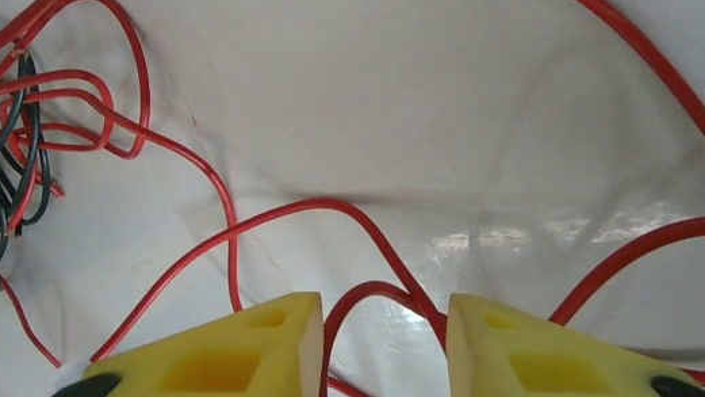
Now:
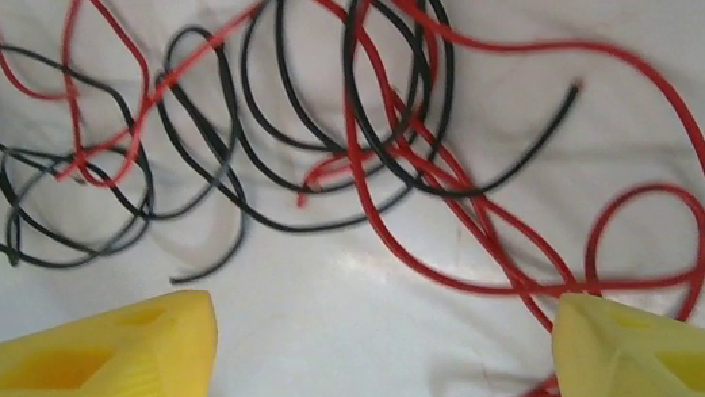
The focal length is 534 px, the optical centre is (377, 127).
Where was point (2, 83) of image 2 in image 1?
out of view
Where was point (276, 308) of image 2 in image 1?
[129, 257]
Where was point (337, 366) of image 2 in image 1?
[183, 298]
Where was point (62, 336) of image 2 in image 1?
on the gripper
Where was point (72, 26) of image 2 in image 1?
out of view
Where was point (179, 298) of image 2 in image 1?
on the gripper
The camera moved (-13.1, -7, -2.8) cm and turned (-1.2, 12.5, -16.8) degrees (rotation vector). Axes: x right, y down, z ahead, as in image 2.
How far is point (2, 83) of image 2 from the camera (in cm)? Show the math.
Match in image 1: out of view, so can't triangulate
Estimated depth ≈ 29.7 cm
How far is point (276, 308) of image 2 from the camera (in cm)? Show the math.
Match in image 1: (129, 257)
Lens distortion: small
With the camera's turn undone = (129, 257) rotated by (1.2, -12.5, 16.8) degrees = (-60, 157)
Disparity in x = -60 − 276 = -336 px
Pixels from centre = -60 − 377 = -437 px
Depth = (focal length × move right − pixels from centre × move ahead) ÷ disparity = (534 × (-13.1) − (-437) × (-2.8)) ÷ (-336) = (-6995.4 − 1223.6) ÷ (-336) = -8219 ÷ (-336) = 24.5 cm
